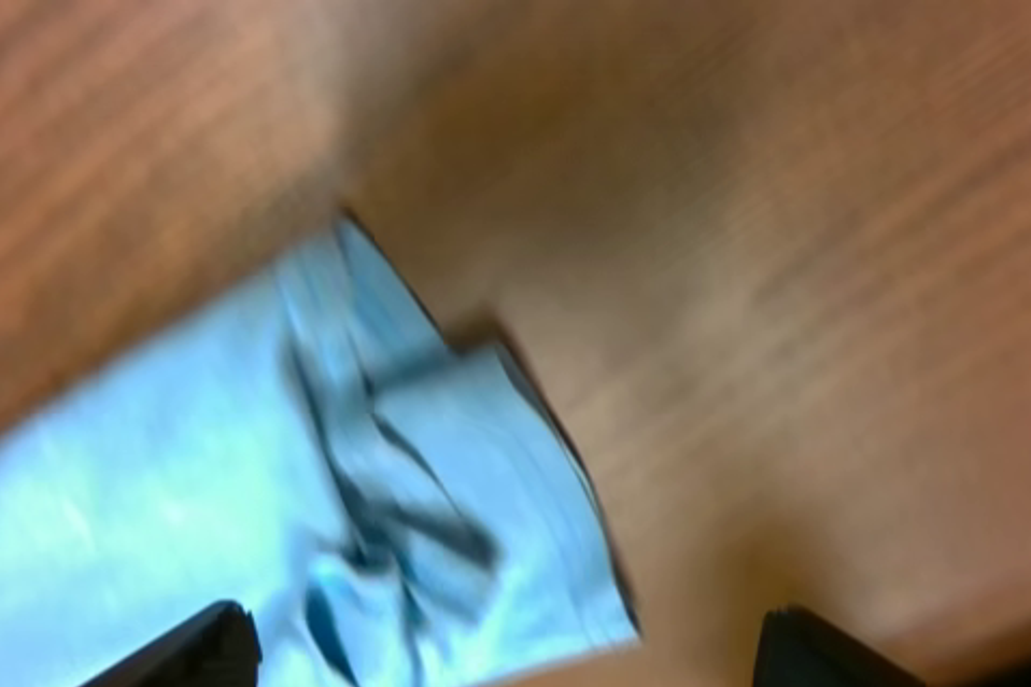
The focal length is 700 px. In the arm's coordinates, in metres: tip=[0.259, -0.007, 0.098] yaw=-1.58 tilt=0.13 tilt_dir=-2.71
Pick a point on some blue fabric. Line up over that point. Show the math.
Blue fabric: pixel (304, 466)
Where the gripper would land: (485, 308)
Error right in the picture ≈ -0.055 m
Error up in the picture ≈ -0.051 m
Picture right, in the arm's axes = (cos(yaw), sin(yaw)) = (cos(-1.58), sin(-1.58)) = (-0.009, -1.000)
Picture up, in the arm's axes = (-sin(yaw), cos(yaw)) = (1.000, -0.009)
Move = error right * picture right + error up * picture up = -0.055 * (-0.009, -1.000) + (-0.051) * (1.000, -0.009) = (-0.051, 0.055) m
Goal = tip + move = (0.259, -0.007) + (-0.051, 0.055) = (0.208, 0.048) m
Distance to move = sqrt((-0.051)^2 + 0.055^2) = 0.075 m
Already lined up (within 0.02 m)? 0.075 >= 0.02, so no
